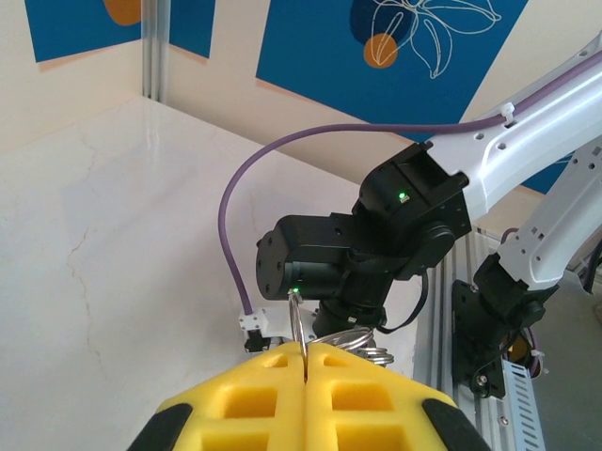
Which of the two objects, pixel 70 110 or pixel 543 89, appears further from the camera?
pixel 70 110

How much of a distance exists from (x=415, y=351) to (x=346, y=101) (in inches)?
19.39

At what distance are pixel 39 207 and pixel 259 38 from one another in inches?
19.74

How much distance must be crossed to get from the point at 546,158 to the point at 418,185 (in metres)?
0.110

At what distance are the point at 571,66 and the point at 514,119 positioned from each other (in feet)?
0.217

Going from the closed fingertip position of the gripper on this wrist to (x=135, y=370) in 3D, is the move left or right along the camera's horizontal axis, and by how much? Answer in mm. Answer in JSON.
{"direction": "left", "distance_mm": 178}

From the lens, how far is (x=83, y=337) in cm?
40.3

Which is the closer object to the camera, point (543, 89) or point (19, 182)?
point (543, 89)

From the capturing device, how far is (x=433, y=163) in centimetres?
29.1

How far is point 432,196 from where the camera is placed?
275 mm

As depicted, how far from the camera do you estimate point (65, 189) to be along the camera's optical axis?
0.564 m

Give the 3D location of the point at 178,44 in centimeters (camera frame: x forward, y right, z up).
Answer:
(79.7, -26.8, 39.2)

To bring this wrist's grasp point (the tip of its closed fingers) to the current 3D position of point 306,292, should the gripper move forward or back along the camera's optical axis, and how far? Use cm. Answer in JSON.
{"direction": "forward", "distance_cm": 20.4}

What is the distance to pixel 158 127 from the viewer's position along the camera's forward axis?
0.769 m

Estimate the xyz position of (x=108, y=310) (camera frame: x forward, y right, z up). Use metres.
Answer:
(0.435, -0.228, -0.101)

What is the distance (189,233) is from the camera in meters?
0.565

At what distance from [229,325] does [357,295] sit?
0.211 metres

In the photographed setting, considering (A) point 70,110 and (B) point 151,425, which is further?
(A) point 70,110

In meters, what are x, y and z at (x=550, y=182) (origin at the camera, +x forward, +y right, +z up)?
(0.705, 0.479, 0.081)

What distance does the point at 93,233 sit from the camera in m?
0.515

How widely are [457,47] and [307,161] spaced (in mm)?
372

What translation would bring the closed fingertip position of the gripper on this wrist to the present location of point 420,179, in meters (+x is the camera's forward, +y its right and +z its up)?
(0.195, 0.092, 0.070)

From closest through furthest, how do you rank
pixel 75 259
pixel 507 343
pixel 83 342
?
1. pixel 83 342
2. pixel 75 259
3. pixel 507 343

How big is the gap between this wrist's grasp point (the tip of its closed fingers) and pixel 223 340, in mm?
380

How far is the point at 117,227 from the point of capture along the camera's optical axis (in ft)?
1.752

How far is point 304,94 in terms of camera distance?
2.521 feet

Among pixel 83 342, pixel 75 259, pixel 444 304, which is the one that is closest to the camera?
pixel 83 342
